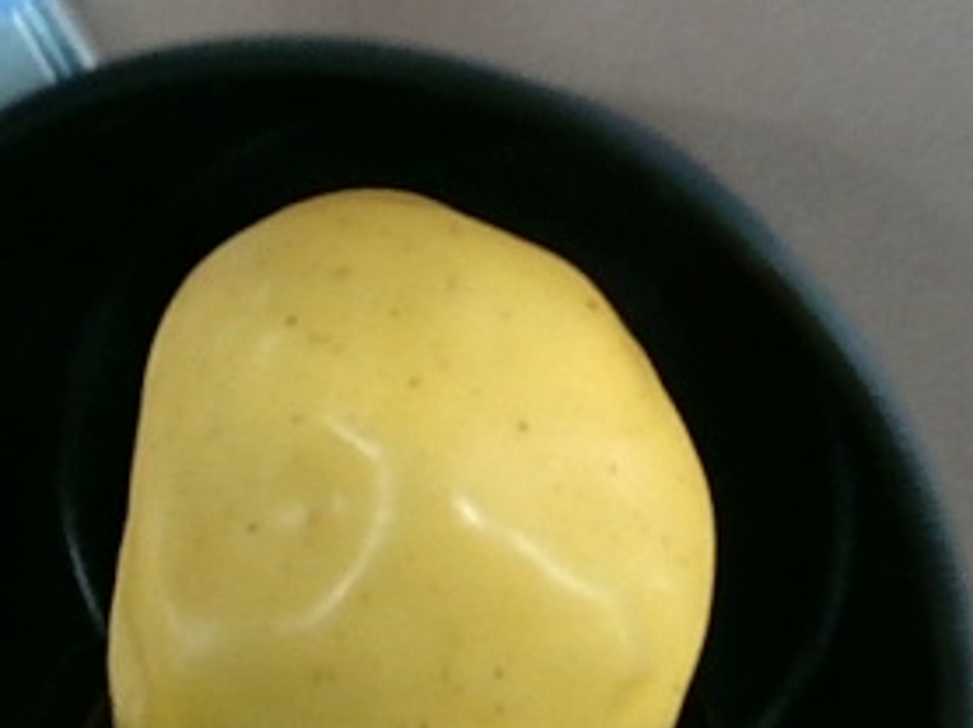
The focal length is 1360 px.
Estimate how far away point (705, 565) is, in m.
0.14
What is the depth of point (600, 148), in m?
0.18
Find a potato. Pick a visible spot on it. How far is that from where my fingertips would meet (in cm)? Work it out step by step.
Where the fingertips would meet: at (385, 701), depth ~ 16.4 cm
Potato: at (414, 572), depth ~ 12.3 cm
Forward = object depth - fingertip depth = 12.3 - 16.4 = -4.1 cm
Right of the fingertips ~ 0.5 cm
Down from the fingertips ~ -2.7 cm
Distance = sqrt(forward**2 + right**2 + down**2) = sqrt((-4.1)**2 + 0.5**2 + (-2.7)**2) = 4.9 cm
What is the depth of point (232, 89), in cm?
17.0
